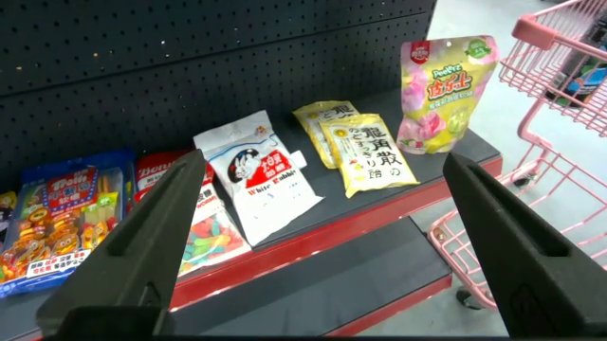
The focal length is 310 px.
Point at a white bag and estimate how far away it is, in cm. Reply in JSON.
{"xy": [268, 188], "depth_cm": 48.2}
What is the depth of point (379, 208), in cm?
50.7
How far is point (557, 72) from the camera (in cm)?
51.5
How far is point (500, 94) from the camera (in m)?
1.568
